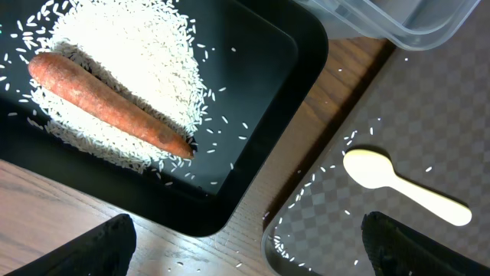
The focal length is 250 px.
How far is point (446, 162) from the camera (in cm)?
24.3
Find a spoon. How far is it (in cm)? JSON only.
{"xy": [368, 165], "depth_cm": 23.6}
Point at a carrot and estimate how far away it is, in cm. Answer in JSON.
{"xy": [58, 73], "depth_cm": 16.8}
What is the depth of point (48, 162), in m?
0.187
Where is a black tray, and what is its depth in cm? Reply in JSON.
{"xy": [268, 73], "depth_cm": 20.6}
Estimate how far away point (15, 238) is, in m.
0.236
